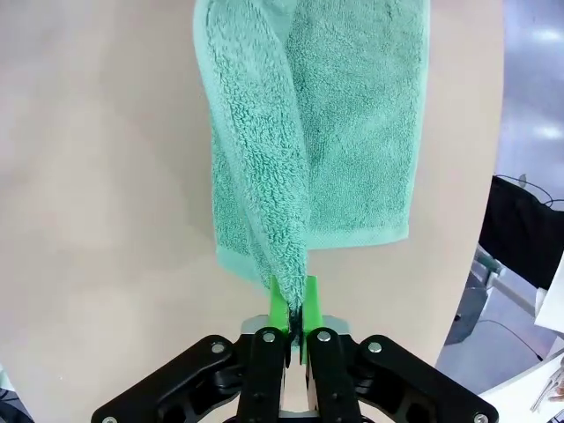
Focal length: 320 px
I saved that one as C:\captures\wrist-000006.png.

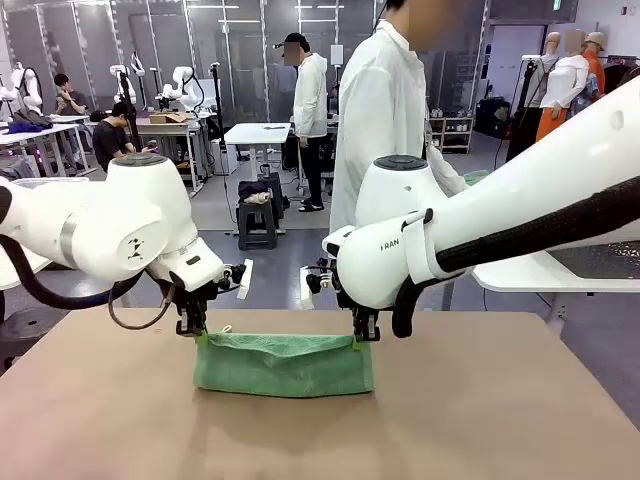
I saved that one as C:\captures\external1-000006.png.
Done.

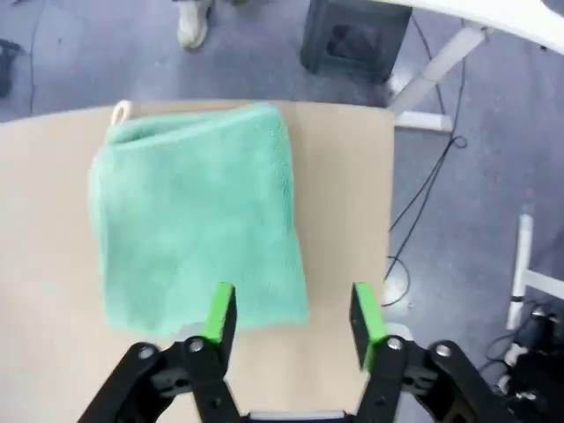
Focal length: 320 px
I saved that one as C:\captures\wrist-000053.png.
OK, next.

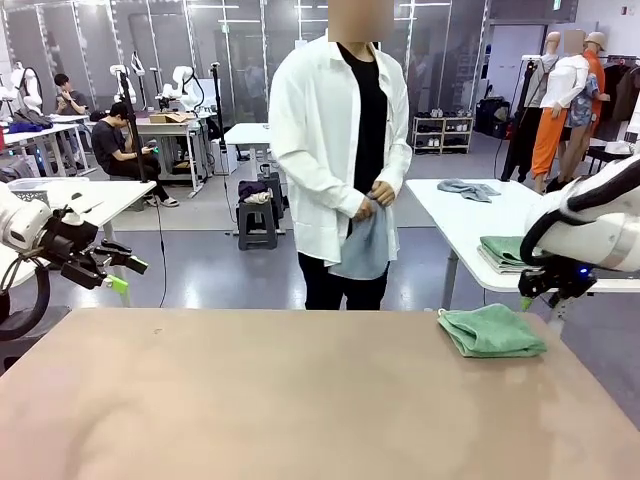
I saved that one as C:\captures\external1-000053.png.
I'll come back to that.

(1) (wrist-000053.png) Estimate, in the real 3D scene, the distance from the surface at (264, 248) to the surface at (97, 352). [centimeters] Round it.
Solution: 22
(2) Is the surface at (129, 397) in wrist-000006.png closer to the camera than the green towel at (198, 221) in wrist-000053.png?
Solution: Yes
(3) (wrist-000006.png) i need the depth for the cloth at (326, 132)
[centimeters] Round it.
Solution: 25
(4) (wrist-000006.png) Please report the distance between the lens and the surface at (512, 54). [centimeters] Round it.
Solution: 119
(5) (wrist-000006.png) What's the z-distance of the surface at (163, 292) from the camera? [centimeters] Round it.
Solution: 27
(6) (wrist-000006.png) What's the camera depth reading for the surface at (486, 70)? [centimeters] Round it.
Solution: 26
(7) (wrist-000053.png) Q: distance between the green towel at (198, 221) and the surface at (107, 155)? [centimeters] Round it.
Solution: 11
